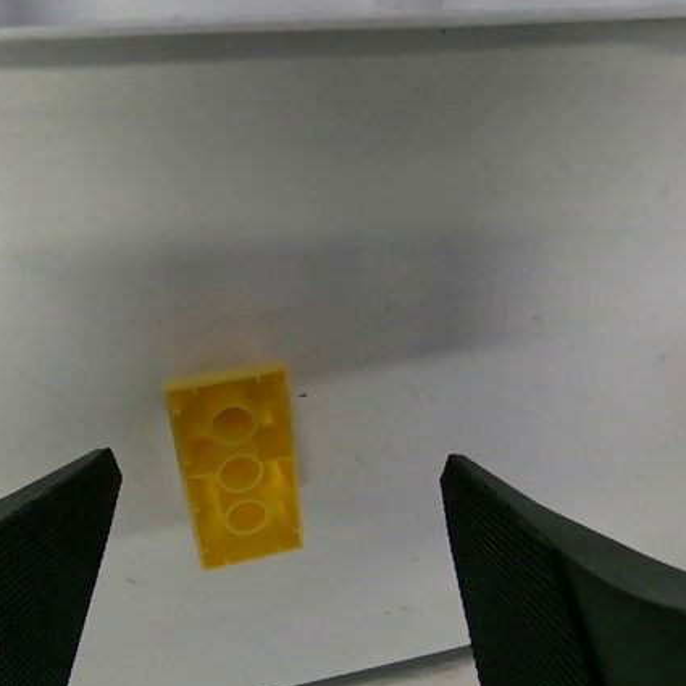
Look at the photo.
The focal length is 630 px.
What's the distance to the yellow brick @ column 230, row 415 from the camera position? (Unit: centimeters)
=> 17 cm.
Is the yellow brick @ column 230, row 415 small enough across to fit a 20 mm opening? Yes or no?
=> No.
